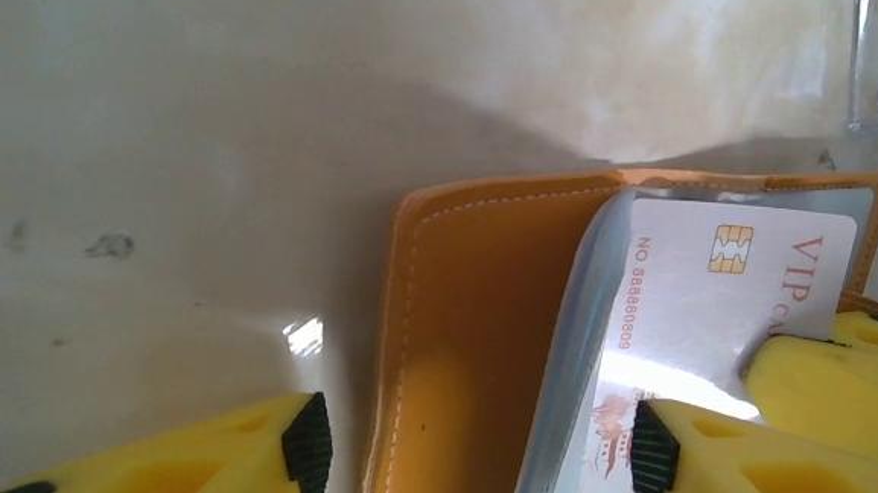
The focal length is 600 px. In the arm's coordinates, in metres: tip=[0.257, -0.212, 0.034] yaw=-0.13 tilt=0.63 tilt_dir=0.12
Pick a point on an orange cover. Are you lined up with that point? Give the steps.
Orange cover: pixel (457, 324)
Going straight down, the gripper lands at: (422, 371)
Error right in the picture ≈ 0.007 m
Error up in the picture ≈ 0.007 m
Picture right, in the arm's axes = (cos(yaw), sin(yaw)) = (cos(-0.13), sin(-0.13)) = (0.992, -0.130)
Picture up, in the arm's axes = (-sin(yaw), cos(yaw)) = (0.130, 0.992)
Move = error right × picture right + error up × picture up = 0.007 × (0.992, -0.130) + 0.007 × (0.130, 0.992) = (0.008, 0.006) m
Goal = tip + move = (0.257, -0.212) + (0.008, 0.006) = (0.265, -0.206) m
Distance to move = √(0.008² + 0.006²) = 0.010 m
Lined up (within 0.02 m)? 0.010 < 0.02, so yes
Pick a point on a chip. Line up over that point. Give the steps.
Chip: pixel (732, 247)
Going straight down, the gripper lands at: (422, 371)
Error right in the picture ≈ 0.069 m
Error up in the picture ≈ 0.013 m
Picture right, in the arm's axes = (cos(yaw), sin(yaw)) = (cos(-0.13), sin(-0.13)) = (0.992, -0.130)
Picture up, in the arm's axes = (-sin(yaw), cos(yaw)) = (0.130, 0.992)
Move = error right × picture right + error up × picture up = 0.069 × (0.992, -0.130) + 0.013 × (0.130, 0.992) = (0.070, 0.004) m
Goal = tip + move = (0.257, -0.212) + (0.070, 0.004) = (0.327, -0.208) m
Distance to move = √(0.070² + 0.004²) = 0.070 m
Already lined up (within 0.02 m)? 0.070 ≥ 0.02, so no
